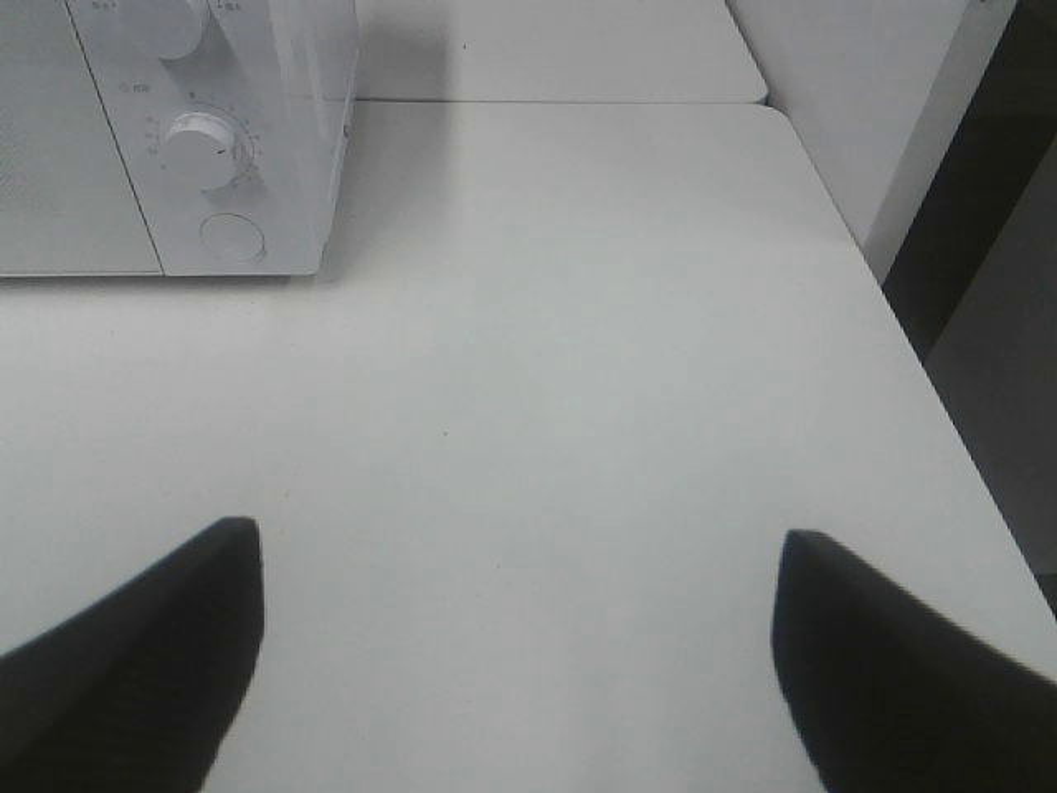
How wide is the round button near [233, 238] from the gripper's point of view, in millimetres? approx. 35 millimetres
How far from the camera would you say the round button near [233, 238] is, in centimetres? approx. 48.8 centimetres
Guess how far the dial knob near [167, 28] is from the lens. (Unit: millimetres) approx. 384 millimetres
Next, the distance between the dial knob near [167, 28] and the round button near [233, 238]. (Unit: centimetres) approx. 13.2 centimetres
